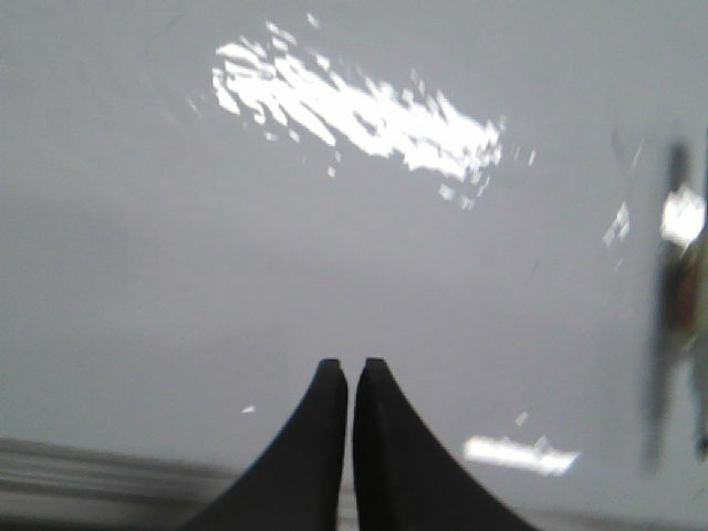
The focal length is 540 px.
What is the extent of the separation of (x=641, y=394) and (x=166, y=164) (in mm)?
203

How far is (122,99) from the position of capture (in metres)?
0.157

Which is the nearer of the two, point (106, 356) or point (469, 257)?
point (106, 356)

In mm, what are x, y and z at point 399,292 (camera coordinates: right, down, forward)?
(16, 17, 186)

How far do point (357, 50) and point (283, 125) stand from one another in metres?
0.040

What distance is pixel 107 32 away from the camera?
0.518 ft

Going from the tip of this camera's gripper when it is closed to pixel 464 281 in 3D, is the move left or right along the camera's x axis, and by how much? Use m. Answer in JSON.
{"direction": "right", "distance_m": 0.040}

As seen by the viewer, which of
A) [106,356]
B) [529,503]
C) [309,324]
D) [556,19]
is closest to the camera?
[106,356]

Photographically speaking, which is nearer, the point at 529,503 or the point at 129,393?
the point at 129,393

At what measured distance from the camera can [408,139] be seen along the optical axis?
19.5cm

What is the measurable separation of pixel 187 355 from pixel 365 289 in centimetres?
6.0

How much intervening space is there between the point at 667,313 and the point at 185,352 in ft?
0.657

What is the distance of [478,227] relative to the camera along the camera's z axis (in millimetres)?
202

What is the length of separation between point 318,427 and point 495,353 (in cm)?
12.9

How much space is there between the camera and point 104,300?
14.8 cm

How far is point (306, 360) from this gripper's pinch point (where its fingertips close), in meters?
0.055

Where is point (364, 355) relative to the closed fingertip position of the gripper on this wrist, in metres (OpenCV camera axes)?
(0.004, 0.004, 0.063)

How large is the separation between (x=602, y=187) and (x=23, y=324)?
212 millimetres

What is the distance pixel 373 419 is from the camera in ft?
0.296

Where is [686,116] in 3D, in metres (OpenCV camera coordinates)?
(0.153, -0.058, 0.254)

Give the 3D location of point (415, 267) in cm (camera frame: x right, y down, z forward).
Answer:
(2.1, 0.8, 19.0)

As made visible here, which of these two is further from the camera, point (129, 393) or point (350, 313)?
point (350, 313)

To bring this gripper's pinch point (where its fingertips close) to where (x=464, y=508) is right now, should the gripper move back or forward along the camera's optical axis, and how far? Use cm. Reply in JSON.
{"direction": "back", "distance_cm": 5.1}

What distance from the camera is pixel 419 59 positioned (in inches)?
7.88

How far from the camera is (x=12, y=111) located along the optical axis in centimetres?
14.6

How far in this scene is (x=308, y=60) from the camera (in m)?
0.182

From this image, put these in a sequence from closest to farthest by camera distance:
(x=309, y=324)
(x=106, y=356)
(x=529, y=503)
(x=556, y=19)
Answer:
(x=106, y=356) → (x=309, y=324) → (x=529, y=503) → (x=556, y=19)
